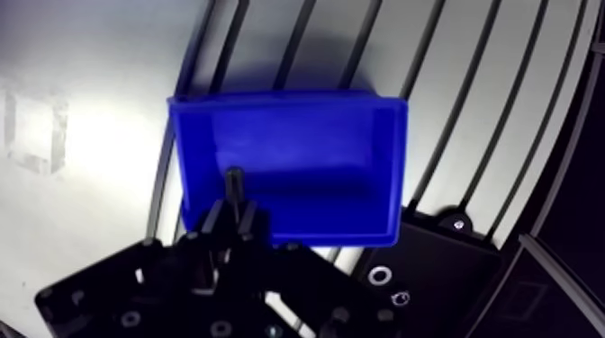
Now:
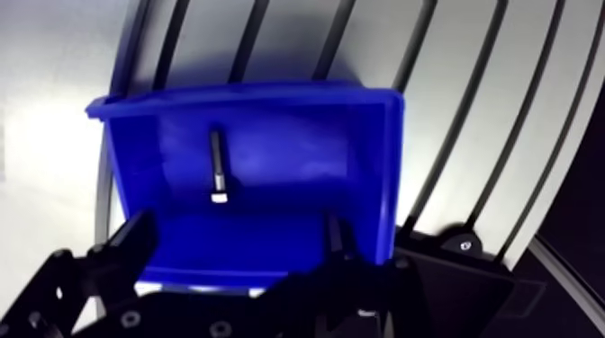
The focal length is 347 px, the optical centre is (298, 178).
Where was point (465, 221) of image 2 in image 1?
[457, 204]
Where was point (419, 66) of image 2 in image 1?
[420, 80]
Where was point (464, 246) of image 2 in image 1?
[457, 225]
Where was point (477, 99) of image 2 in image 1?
[466, 106]
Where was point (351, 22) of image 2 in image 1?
[368, 45]
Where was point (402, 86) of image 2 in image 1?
[407, 95]
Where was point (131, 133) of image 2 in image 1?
[194, 126]
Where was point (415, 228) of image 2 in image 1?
[417, 209]
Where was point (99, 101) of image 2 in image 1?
[171, 100]
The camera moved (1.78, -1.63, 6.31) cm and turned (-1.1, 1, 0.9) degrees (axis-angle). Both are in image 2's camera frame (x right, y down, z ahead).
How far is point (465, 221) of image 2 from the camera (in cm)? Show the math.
In image 1: (457, 204)
Lens distortion: too large to triangulate
Estimated depth ≈ 24.7 cm
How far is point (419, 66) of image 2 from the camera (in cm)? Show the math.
In image 1: (420, 80)
Lens distortion: too large to triangulate
Estimated depth ≈ 20.5 cm
